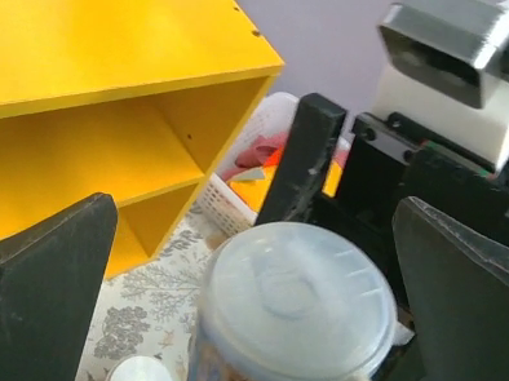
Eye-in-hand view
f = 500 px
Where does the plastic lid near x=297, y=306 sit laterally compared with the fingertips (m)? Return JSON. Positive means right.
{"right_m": 0.015}
